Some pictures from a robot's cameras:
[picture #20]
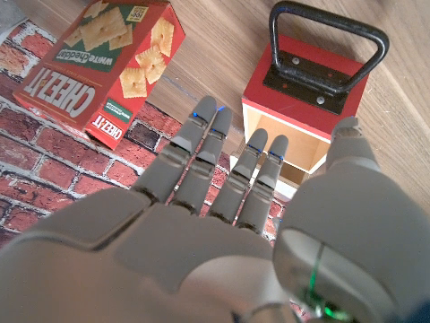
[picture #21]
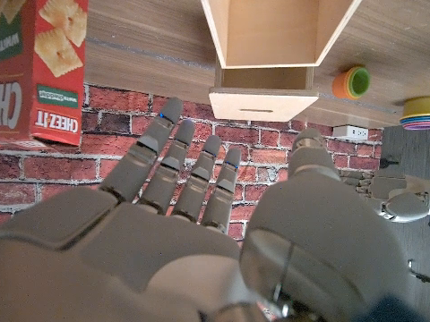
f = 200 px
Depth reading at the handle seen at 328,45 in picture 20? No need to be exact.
20cm
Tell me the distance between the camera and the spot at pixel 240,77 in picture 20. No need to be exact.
33cm
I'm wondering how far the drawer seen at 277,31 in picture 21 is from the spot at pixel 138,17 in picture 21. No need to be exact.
21cm
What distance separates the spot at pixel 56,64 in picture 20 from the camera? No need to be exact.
30cm
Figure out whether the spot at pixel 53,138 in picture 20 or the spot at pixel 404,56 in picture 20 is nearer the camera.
the spot at pixel 404,56 in picture 20
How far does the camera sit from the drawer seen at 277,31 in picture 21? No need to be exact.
24cm
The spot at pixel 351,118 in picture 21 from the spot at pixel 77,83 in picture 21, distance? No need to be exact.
90cm
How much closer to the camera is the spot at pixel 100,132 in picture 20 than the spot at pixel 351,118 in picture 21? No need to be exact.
54cm
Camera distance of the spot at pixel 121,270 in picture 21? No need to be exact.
5cm
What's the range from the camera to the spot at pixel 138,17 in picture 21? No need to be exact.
30cm
